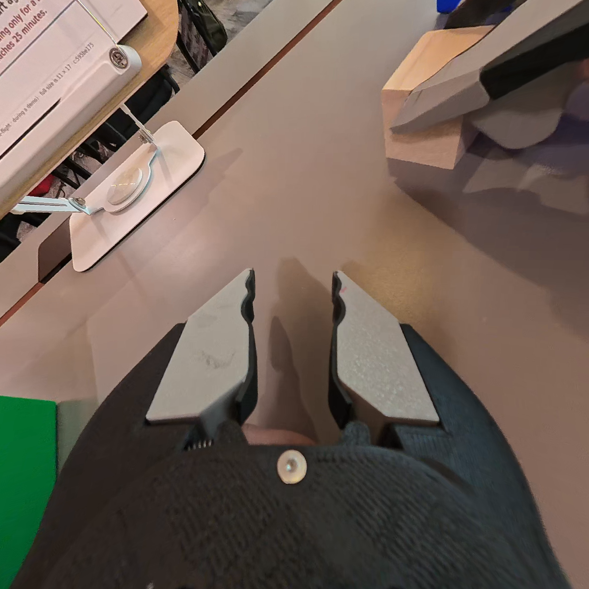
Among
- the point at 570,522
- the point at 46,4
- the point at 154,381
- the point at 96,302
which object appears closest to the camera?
the point at 154,381

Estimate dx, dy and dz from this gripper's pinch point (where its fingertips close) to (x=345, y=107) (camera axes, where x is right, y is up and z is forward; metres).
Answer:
(0.049, 0.167, 0.087)

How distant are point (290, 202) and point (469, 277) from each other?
0.148m

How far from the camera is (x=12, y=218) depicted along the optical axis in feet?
4.683

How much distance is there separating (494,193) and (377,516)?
0.608 ft

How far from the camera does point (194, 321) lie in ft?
0.306

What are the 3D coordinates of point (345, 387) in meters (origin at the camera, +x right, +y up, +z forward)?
(0.014, -0.026, 0.070)

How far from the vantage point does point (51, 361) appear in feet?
0.874

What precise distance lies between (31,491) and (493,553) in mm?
283

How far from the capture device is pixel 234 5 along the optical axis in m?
2.868

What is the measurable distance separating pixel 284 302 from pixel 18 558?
0.763 ft

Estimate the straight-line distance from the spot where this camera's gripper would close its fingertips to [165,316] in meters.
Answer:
0.142

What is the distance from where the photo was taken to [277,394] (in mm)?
158

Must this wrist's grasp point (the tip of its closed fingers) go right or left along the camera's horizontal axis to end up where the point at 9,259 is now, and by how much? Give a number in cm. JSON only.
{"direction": "left", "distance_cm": 49.9}

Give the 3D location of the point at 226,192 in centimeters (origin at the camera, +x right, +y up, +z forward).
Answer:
(-7.2, 10.8, 26.1)

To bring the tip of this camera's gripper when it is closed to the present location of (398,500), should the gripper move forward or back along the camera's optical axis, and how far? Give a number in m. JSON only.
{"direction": "back", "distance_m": 0.107}

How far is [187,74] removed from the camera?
2.584 meters

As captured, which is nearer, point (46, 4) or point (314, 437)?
point (314, 437)

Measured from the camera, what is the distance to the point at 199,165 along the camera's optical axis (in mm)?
297

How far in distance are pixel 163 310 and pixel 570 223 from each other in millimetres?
290

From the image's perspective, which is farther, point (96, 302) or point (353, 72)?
point (96, 302)

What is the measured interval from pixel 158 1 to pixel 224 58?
0.847 ft

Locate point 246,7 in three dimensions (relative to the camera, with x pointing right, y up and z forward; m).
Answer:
(-0.519, 3.126, 2.689)

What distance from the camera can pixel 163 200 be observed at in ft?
0.982

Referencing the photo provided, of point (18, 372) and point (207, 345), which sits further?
point (18, 372)

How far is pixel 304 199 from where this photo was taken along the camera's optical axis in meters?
0.214

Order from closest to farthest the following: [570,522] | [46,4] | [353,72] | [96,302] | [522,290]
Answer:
[570,522] < [522,290] < [46,4] < [353,72] < [96,302]
